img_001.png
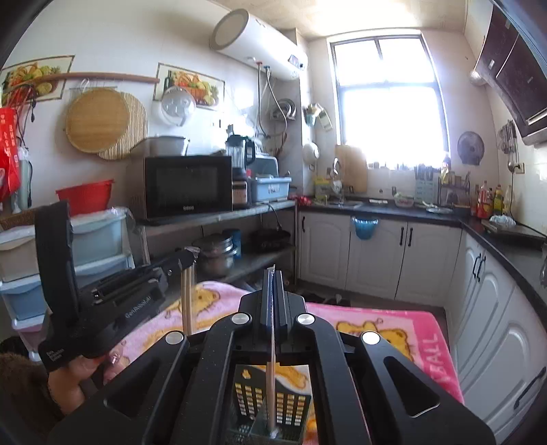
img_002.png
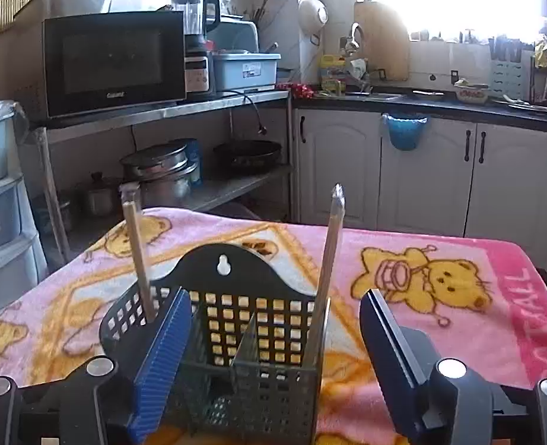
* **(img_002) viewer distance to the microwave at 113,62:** 31.4 inches.
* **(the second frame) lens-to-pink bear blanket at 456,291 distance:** 18.5 inches.
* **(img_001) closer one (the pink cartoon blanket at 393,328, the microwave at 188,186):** The pink cartoon blanket.
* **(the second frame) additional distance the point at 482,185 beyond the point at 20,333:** 35.6 inches.
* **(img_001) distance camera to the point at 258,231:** 66.5 inches.
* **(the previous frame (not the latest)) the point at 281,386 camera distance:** 8.0 inches.
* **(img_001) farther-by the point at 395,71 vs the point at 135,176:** 25.8 inches.
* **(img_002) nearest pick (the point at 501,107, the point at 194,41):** The point at 194,41.
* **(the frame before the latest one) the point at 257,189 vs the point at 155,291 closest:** The point at 155,291.
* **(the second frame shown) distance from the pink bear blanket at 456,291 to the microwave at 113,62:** 35.5 inches.
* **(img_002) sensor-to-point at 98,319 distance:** 17.6 inches.
